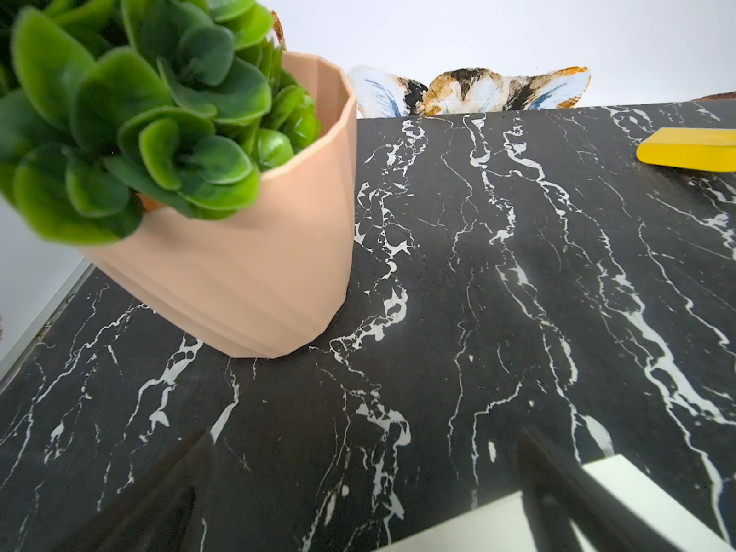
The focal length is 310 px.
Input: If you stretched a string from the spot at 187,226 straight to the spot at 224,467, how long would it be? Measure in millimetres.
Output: My estimate is 125mm.
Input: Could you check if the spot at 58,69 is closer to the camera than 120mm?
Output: yes
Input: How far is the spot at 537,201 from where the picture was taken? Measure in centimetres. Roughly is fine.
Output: Close to 26cm.
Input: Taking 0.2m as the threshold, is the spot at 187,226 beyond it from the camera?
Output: no
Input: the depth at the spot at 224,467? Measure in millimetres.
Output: Roughly 157mm.
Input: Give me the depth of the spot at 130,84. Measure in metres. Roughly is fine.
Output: It's 0.07m away.
